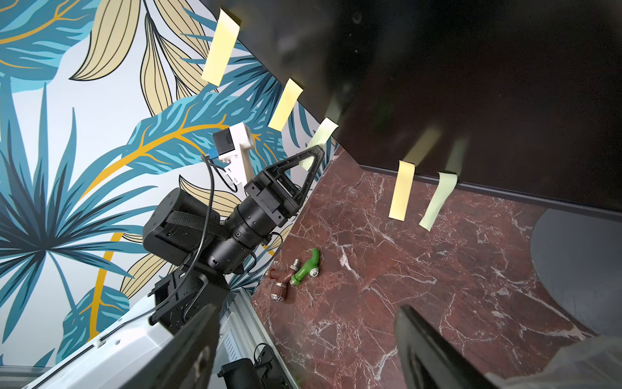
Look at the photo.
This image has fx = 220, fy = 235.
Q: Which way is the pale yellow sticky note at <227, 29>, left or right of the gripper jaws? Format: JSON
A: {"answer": "left"}
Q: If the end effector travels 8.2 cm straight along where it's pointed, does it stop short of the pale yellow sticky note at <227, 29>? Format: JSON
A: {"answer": true}
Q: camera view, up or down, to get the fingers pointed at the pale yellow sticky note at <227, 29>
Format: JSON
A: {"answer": "up"}
